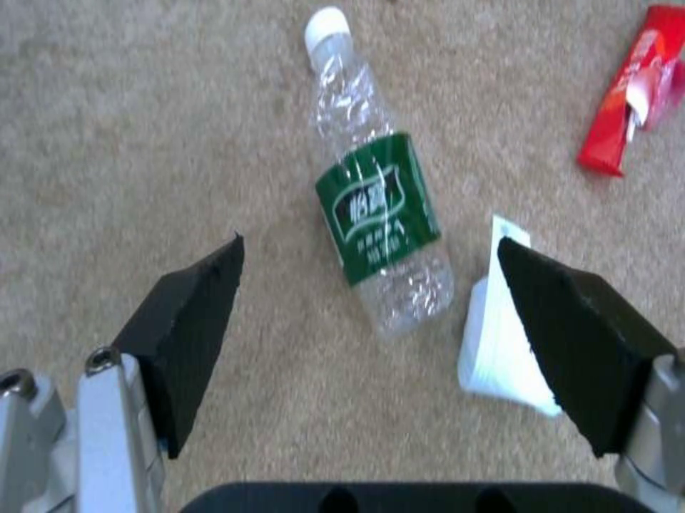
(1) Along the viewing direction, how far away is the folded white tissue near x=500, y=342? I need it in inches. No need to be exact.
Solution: Approximately 9 inches.
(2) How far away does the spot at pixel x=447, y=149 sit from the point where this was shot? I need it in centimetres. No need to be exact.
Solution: Approximately 29 centimetres.
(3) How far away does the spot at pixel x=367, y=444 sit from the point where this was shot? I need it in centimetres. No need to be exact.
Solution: Approximately 22 centimetres.
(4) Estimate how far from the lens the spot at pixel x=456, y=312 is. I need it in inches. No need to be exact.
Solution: Approximately 10 inches.
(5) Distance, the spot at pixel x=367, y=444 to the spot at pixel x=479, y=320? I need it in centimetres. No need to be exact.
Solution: Approximately 10 centimetres.
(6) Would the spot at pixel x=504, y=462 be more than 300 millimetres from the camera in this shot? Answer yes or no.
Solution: No.
